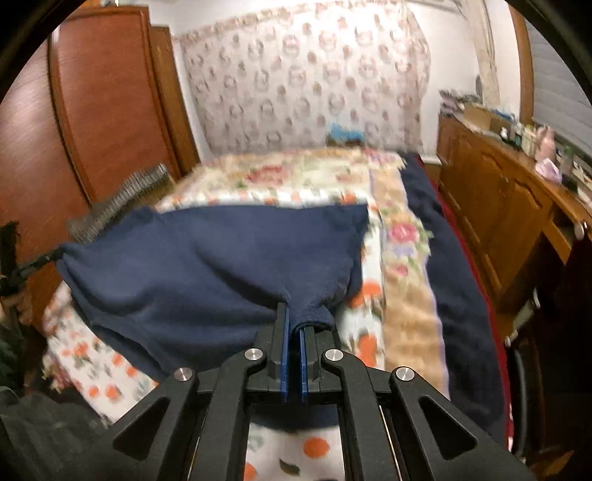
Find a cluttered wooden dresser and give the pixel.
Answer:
(511, 192)

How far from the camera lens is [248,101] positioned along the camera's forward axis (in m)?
1.784

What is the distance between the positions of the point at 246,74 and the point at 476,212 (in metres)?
2.151

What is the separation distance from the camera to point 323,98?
167.7 cm

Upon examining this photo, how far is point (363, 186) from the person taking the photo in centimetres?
100.4

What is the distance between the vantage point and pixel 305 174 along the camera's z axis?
1.169m

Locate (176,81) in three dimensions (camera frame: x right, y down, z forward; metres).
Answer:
(-1.120, -1.618, 1.513)

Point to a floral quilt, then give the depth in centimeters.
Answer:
(281, 181), 114.1 centimeters

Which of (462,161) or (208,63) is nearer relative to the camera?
(462,161)

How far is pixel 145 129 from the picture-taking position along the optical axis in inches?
38.94

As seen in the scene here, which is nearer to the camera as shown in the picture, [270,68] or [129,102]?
[129,102]

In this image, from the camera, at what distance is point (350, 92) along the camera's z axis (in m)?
1.586

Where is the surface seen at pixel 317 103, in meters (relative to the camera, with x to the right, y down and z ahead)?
(0.194, -1.303, 1.720)

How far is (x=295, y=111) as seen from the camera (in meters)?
1.806

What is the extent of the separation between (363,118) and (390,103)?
0.291 metres

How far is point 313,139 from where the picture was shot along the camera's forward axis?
1.963 meters

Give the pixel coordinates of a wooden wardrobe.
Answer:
(111, 100)

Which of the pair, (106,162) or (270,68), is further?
(270,68)

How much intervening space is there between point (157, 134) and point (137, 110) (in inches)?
9.18

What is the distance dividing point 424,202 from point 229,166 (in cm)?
118.6
